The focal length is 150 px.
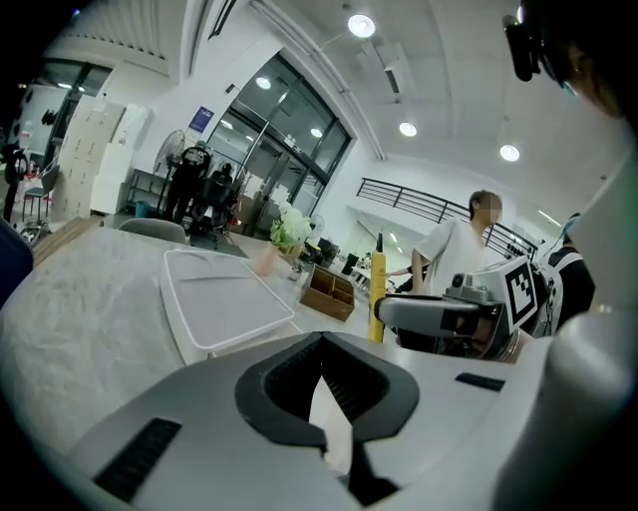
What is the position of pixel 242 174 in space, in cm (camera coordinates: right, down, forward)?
(-166.5, -181.4, 285.6)

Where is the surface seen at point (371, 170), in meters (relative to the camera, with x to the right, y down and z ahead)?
(2.039, -3.364, 5.200)

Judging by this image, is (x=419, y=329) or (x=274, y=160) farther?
(x=274, y=160)

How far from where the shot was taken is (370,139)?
14.149 ft

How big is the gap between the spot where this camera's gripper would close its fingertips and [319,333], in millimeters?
10

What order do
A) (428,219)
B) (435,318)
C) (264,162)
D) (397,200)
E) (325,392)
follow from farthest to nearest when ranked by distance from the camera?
(397,200) > (428,219) > (264,162) > (325,392) > (435,318)

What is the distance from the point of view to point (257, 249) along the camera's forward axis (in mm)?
3291

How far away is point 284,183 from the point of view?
12.614 ft

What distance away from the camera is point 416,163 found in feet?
14.036

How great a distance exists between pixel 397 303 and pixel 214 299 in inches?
10.67

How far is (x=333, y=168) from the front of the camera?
15.020 ft

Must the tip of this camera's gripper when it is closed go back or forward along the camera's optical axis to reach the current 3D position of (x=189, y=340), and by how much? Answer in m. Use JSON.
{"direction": "forward", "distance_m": 0.032}

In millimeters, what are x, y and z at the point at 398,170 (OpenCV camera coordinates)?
(2863, -3124, 4621)

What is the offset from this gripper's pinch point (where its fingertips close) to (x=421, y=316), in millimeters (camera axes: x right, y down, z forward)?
(85, 1, 6)

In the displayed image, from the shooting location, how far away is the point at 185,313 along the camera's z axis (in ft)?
0.540

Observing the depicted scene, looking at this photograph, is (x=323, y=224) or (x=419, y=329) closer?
(x=419, y=329)

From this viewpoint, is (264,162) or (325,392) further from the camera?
(264,162)

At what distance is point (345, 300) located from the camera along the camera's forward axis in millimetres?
587

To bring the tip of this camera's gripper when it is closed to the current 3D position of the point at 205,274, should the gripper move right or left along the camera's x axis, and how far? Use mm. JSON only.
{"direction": "left", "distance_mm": 237}

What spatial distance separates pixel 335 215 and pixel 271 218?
2235mm

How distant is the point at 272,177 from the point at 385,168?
4132 millimetres

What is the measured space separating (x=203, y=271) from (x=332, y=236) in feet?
17.571

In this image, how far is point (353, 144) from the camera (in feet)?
14.160

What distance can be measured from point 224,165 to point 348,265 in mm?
5230

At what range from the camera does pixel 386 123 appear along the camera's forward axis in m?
3.553

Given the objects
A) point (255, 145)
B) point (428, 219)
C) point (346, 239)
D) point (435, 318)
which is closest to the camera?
point (435, 318)

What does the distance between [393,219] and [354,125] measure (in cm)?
331.9
